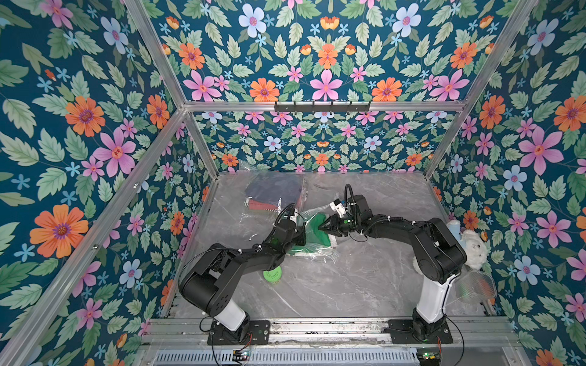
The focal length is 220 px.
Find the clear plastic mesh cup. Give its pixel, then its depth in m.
(474, 285), 0.875 m
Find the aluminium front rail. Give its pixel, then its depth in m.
(163, 334), 0.762 m
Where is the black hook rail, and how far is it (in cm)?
(294, 108), 94.0 cm
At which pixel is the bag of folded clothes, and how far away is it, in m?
(265, 191), 1.019 m
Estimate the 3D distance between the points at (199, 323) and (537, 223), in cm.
110.6
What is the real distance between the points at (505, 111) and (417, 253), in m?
0.655
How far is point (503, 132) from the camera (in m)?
0.796
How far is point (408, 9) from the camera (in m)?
0.707
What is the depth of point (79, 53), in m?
0.552
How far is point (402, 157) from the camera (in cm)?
118.4
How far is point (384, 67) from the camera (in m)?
0.844
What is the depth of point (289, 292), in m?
0.837
